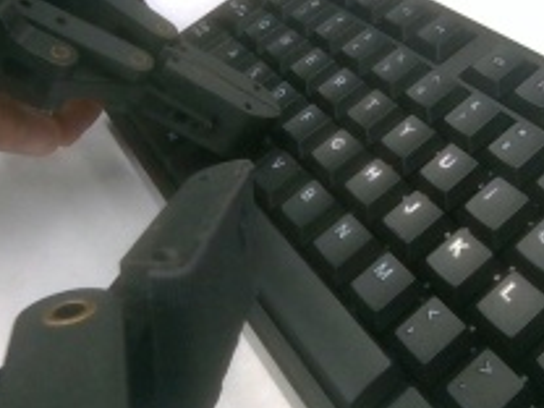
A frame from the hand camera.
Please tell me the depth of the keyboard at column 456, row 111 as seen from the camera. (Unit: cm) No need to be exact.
17 centimetres
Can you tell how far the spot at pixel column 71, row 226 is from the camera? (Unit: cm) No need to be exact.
24 centimetres
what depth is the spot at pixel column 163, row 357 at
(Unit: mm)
70 millimetres
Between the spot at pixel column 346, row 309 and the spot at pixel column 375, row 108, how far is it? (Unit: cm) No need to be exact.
7 centimetres
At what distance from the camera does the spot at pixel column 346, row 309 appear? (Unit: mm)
155 millimetres
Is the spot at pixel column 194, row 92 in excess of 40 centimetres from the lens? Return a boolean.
False
